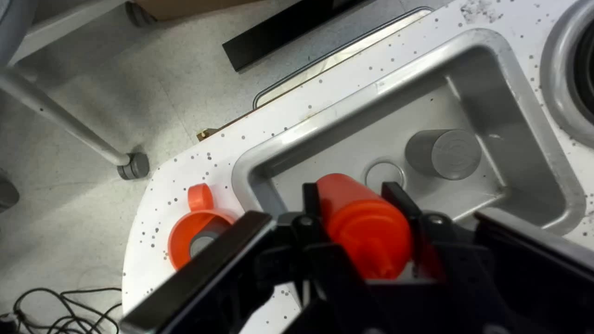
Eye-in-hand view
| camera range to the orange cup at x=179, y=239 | 258 mm |
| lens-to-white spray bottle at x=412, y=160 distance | not in the image |
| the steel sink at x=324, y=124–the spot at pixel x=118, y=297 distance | 849 mm |
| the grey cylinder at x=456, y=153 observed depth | 287 mm |
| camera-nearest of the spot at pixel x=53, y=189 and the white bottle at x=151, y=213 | white bottle not found |
